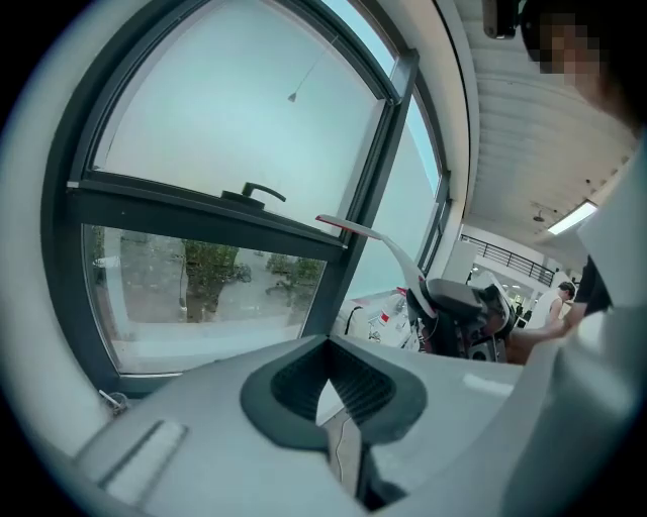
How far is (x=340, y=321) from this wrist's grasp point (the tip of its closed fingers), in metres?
0.737

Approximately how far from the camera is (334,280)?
2.275 feet

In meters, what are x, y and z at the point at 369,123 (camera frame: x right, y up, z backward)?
(0.197, 0.621, -0.537)

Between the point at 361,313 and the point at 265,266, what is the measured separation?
0.626 metres

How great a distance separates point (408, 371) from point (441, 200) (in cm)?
247.6

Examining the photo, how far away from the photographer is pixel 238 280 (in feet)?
1.658

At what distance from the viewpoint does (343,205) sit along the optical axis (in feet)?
2.048

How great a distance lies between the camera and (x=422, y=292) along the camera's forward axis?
140 mm

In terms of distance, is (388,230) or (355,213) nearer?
(355,213)

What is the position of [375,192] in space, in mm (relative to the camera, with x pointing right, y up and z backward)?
(205, 283, -580)

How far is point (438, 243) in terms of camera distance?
99.77 inches

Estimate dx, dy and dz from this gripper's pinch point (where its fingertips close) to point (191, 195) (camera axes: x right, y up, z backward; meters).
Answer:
(-0.296, 0.194, -0.140)

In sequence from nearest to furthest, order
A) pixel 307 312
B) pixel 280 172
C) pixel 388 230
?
pixel 280 172
pixel 307 312
pixel 388 230

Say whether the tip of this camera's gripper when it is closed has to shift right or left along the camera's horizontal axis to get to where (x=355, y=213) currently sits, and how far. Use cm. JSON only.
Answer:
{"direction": "right", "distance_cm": 11.3}

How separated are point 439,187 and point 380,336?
2.014 metres

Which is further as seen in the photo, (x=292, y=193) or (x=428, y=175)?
(x=428, y=175)

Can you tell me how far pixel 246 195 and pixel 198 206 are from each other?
0.128m

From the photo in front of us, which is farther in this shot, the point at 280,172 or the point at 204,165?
the point at 280,172

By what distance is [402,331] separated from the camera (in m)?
1.453

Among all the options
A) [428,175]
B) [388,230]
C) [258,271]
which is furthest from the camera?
[428,175]

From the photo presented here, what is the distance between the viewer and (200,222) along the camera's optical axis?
279mm

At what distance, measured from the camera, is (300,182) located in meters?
0.472

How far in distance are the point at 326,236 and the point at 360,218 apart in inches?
6.86

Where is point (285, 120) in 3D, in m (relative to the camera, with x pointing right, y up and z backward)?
(-0.121, 0.425, -0.356)

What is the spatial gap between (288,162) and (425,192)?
5.166 ft

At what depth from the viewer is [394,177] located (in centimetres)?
88.7

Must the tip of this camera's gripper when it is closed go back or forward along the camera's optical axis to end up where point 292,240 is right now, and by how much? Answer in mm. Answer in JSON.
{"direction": "forward", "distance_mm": 355}
